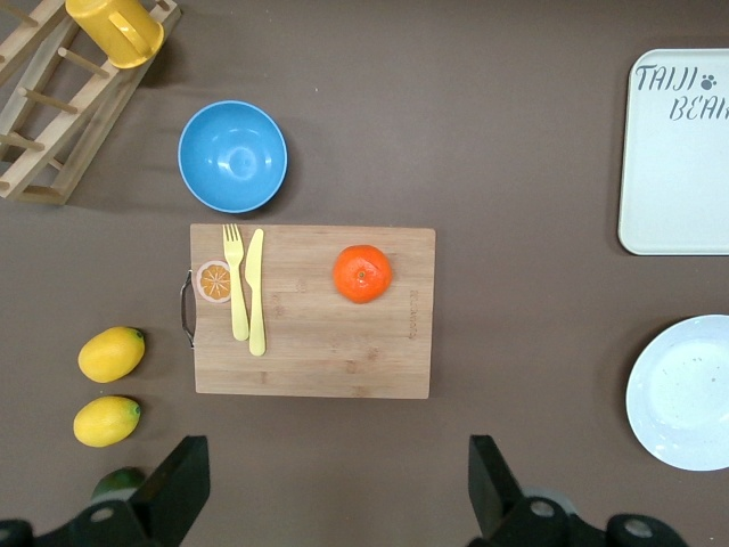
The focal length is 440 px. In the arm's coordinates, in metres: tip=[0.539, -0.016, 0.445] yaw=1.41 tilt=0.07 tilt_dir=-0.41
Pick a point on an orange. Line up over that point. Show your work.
Orange: pixel (362, 272)
Where the gripper would land: (365, 279)
Gap right in the image ~ -0.003 m
Gap up in the image ~ 0.009 m
Image right, in the arm's axes = (cos(yaw), sin(yaw)) = (cos(1.41), sin(1.41)) = (0.160, 0.987)
Image up, in the arm's axes = (-sin(yaw), cos(yaw)) = (-0.987, 0.160)
Move = gap right * image right + gap up * image up = -0.003 * (0.160, 0.987) + 0.009 * (-0.987, 0.160) = (-0.009, -0.002) m
Target = tip + move = (0.539, -0.016) + (-0.009, -0.002) = (0.530, -0.018) m
Length of the move = sqrt((-0.009)**2 + (-0.002)**2) = 0.009 m
Lined up to begin with (within 0.02 m)? 0.009 < 0.02, so yes
